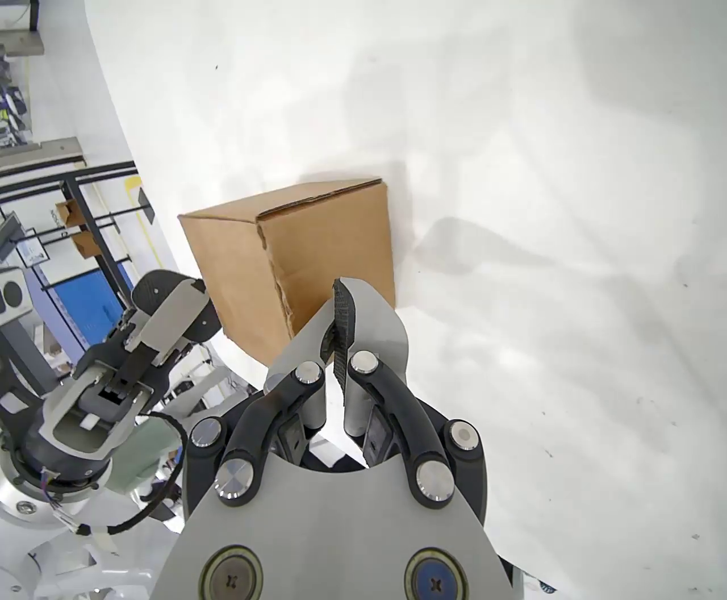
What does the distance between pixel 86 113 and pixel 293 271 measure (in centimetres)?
393.3

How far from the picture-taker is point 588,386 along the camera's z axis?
0.12 m

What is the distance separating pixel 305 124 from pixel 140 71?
241mm

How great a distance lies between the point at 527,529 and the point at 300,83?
0.34 m

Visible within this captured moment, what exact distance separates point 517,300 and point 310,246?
0.10 m

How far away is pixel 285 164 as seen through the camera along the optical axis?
19.3 centimetres

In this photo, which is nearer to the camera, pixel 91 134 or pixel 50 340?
pixel 91 134

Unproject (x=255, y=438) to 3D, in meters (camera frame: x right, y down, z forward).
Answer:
(-0.021, 0.033, 0.064)

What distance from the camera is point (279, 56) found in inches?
6.10

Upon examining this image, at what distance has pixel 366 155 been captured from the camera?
148 mm

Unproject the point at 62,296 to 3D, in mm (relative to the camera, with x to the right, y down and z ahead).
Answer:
(-3633, -6, 3405)

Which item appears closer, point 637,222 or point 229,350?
point 637,222

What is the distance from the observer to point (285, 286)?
0.12 m

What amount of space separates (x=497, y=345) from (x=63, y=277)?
498.8 centimetres

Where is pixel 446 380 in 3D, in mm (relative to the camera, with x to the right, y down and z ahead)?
(67, 57, 183)

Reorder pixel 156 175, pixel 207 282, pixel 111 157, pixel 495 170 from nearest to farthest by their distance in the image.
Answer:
pixel 495 170 → pixel 207 282 → pixel 156 175 → pixel 111 157

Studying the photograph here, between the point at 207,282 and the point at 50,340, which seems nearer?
the point at 207,282

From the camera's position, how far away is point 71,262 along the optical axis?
3.45 m

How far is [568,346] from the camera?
122 millimetres

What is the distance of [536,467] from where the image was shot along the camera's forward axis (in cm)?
16.4

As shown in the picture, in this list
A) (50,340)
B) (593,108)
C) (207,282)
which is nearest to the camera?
(593,108)

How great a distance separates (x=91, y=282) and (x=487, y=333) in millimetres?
4778

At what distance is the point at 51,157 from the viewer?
3048 millimetres
